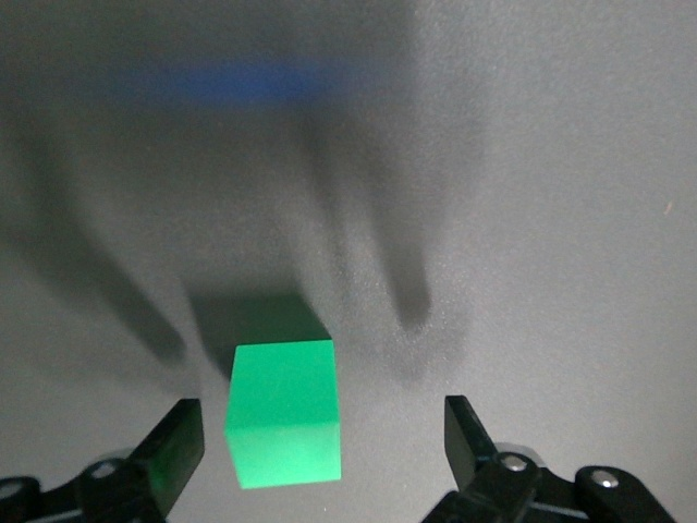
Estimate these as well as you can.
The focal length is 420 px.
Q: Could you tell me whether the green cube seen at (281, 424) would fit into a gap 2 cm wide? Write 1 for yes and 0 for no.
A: 0
